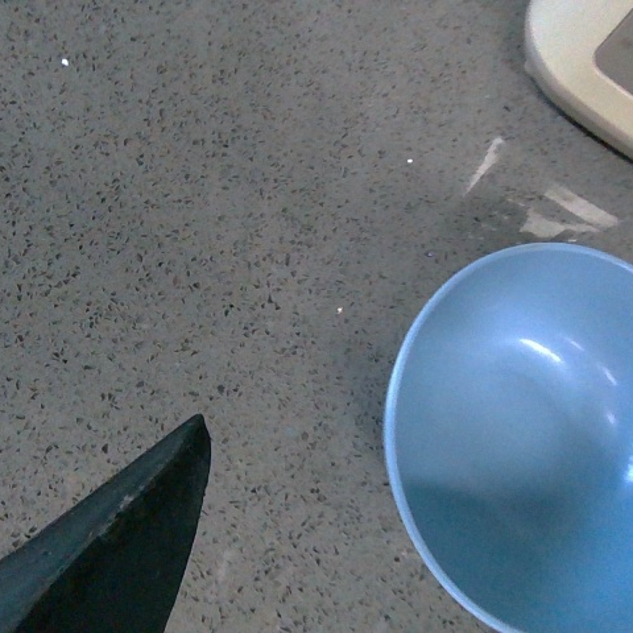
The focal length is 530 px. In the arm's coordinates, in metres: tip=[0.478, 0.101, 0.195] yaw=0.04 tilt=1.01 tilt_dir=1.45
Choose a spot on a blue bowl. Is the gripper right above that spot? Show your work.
Blue bowl: pixel (562, 434)
Spot straight below the gripper: (315, 512)
Offset right in the image ≈ 0.105 m
Offset up in the image ≈ 0.036 m
Image right, in the arm's axes = (cos(yaw), sin(yaw)) = (cos(0.04), sin(0.04)) = (0.999, 0.040)
Image up, in the arm's axes = (-sin(yaw), cos(yaw)) = (-0.040, 0.999)
Move = offset right × image right + offset up × image up = 0.105 × (0.999, 0.040) + 0.036 × (-0.040, 0.999) = (0.103, 0.040) m
Target = tip + move = (0.478, 0.101) + (0.103, 0.040) = (0.581, 0.141) m
Length of the move = √(0.103² + 0.040²) = 0.110 m
Lined up (within 0.02 m)? 0.110 ≥ 0.02, so no
